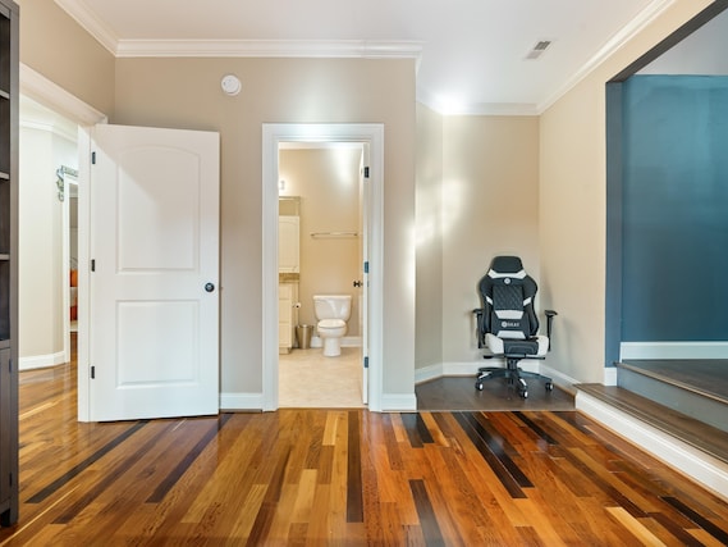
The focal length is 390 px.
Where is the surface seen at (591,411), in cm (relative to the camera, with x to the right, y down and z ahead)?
(165, 100, 284)

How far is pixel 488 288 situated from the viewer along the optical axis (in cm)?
374

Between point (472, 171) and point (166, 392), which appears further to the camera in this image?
point (472, 171)

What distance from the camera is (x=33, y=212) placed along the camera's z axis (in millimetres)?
4195

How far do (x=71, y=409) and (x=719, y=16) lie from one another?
5.24m

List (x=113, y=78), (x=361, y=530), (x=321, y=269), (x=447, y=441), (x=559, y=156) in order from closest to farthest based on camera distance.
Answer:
(x=361, y=530) < (x=447, y=441) < (x=113, y=78) < (x=559, y=156) < (x=321, y=269)

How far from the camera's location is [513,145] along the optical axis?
159 inches

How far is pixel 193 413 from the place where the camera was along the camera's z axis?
283 centimetres

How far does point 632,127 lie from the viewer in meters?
3.06

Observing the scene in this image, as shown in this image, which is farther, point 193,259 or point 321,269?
point 321,269

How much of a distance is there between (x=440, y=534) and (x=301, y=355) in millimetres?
3474

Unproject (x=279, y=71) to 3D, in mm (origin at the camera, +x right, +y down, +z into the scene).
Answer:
(-641, -1529, 2941)

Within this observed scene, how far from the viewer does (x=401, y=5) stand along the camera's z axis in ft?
8.09

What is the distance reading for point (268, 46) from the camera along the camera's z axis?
2.89 metres

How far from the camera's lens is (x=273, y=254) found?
2982mm

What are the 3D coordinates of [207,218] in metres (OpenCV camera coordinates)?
(-1.15, -0.40, 2.85)

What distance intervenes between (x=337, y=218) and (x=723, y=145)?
3990mm

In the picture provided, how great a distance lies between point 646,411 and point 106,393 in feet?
11.9

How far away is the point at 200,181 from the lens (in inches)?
112

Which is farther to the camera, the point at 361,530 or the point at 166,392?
the point at 166,392

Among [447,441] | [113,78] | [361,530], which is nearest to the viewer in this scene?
[361,530]

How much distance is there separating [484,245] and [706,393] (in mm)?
2151

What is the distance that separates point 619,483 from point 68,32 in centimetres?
409
